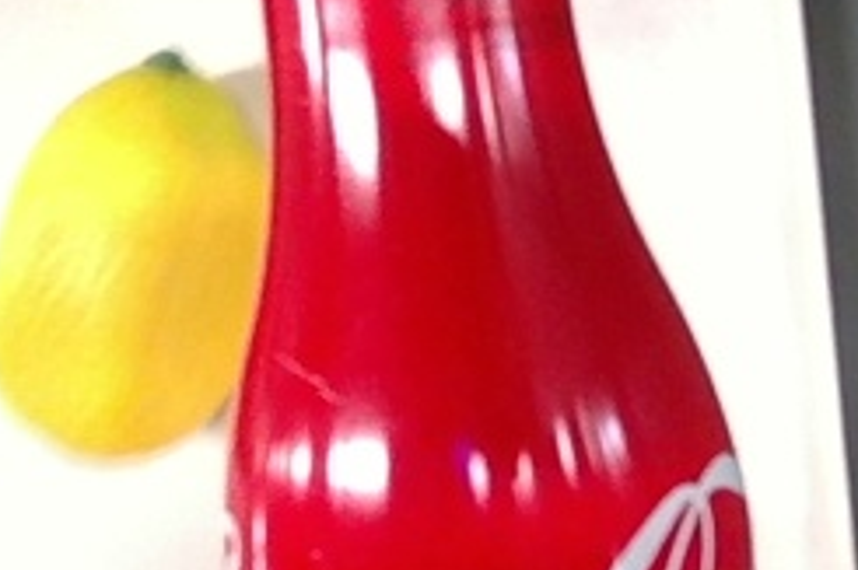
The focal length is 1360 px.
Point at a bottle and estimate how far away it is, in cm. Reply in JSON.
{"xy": [492, 529], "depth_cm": 11.5}
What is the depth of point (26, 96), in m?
0.295
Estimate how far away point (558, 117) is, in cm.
12.1
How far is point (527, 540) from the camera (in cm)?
11.6
